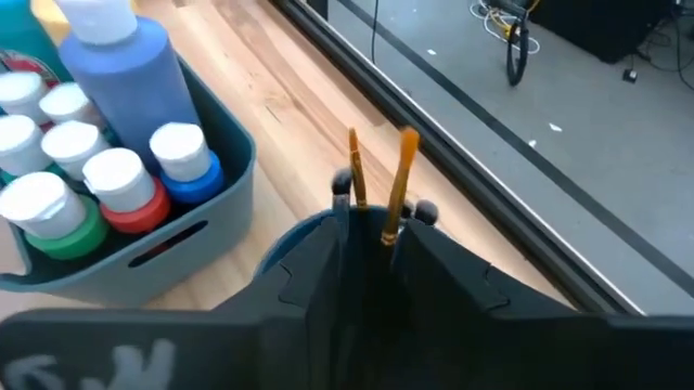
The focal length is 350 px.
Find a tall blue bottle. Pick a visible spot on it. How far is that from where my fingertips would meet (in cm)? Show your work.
Where the fingertips would meet: at (378, 256), depth ≈ 10.9 cm
Tall blue bottle: at (116, 53), depth ≈ 16.4 cm
Forward = object depth − fingertip depth = 16.4 − 10.9 = 5.5 cm
Right of the fingertips ≈ -11.8 cm
Down from the fingertips ≈ -8.6 cm
Straight-line distance = √(forward² + right² + down²) = √(5.5² + (-11.8)² + (-8.6)²) = 15.6 cm
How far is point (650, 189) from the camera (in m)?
1.41
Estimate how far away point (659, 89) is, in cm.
176.6
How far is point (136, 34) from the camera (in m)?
0.17
